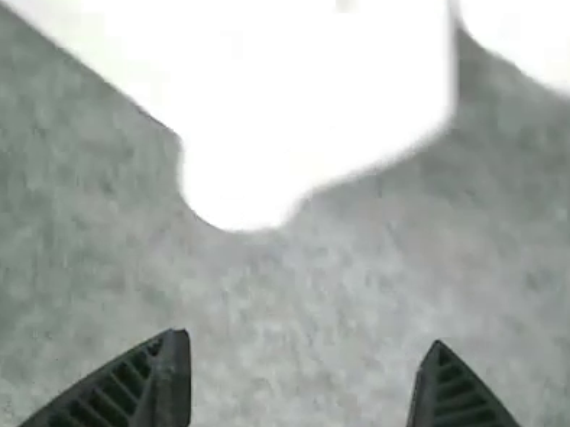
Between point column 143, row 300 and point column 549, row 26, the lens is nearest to point column 549, row 26.
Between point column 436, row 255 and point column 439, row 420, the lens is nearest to point column 439, row 420.
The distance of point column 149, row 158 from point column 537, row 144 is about 100 mm.
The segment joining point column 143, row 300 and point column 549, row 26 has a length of 129 mm.
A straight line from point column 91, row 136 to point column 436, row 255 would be 101 mm long.
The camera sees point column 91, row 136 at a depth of 169 mm.
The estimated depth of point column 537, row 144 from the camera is 174 mm.
